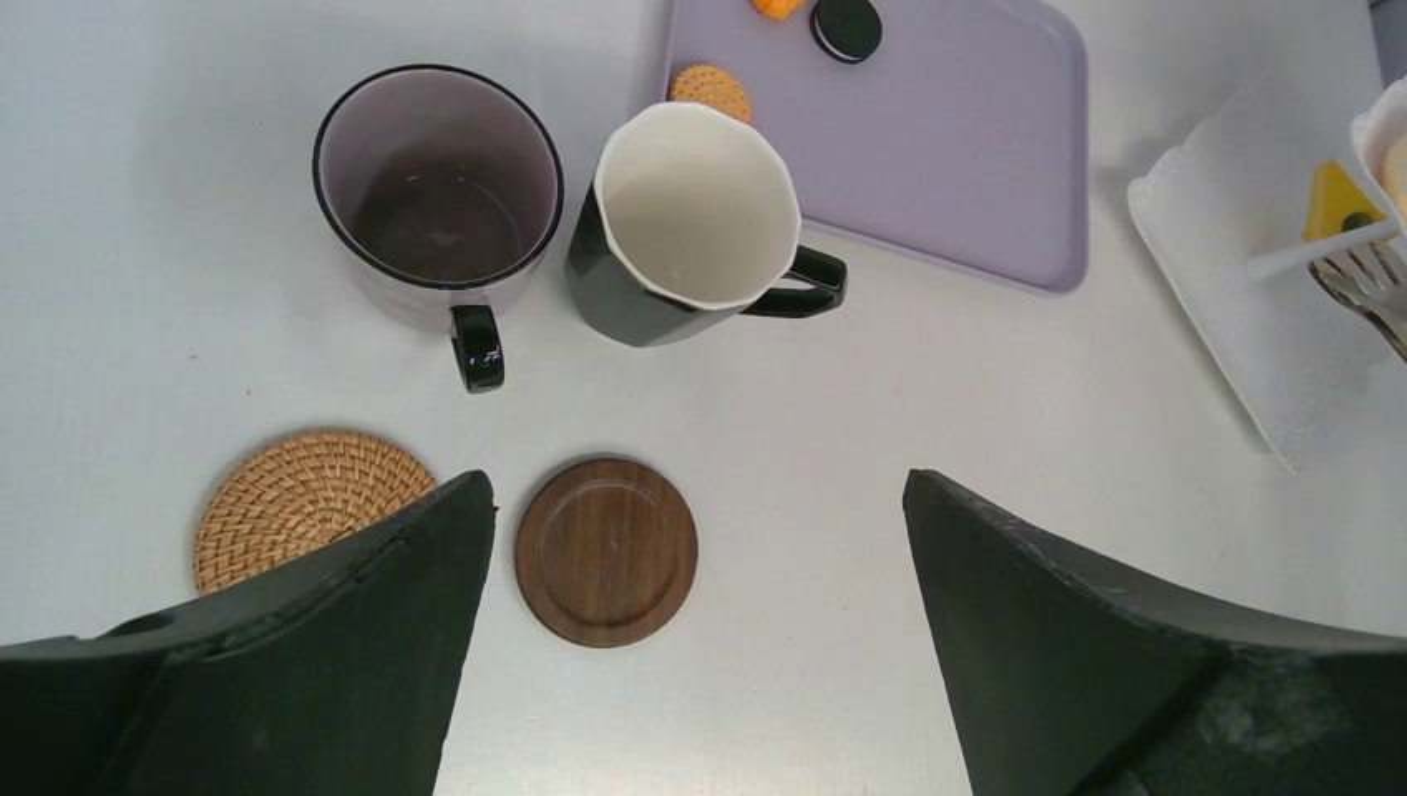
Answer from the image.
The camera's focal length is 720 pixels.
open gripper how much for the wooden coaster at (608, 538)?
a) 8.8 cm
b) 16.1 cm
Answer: a) 8.8 cm
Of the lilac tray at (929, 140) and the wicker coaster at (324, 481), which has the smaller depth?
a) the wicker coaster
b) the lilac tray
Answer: a) the wicker coaster
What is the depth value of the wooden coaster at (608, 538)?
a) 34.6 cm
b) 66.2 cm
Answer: a) 34.6 cm
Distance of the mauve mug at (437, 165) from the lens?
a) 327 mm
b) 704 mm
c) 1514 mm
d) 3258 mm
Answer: a) 327 mm
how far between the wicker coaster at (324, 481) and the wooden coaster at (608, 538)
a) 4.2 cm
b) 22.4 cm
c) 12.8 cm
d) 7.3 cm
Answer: c) 12.8 cm
